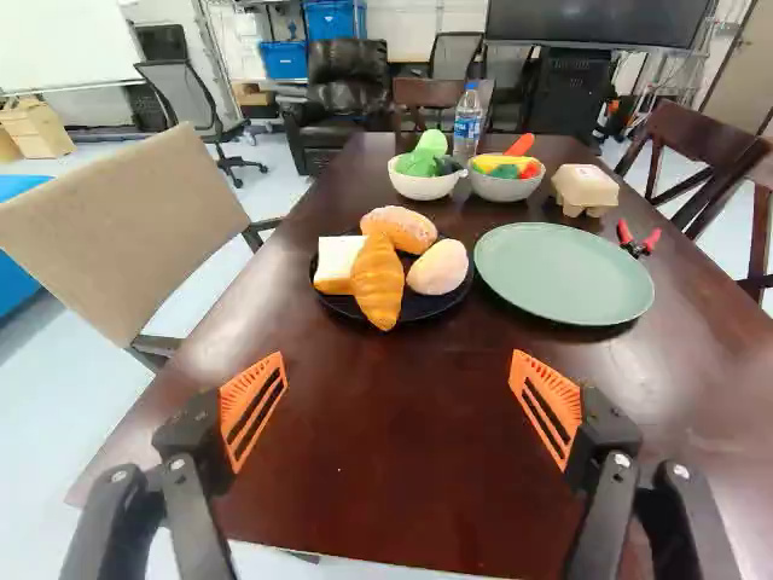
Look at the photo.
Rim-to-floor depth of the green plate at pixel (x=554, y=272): 0.011 m
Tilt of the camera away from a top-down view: 48 deg
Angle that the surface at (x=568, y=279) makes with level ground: 1 deg
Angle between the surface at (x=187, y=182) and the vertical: 5 deg
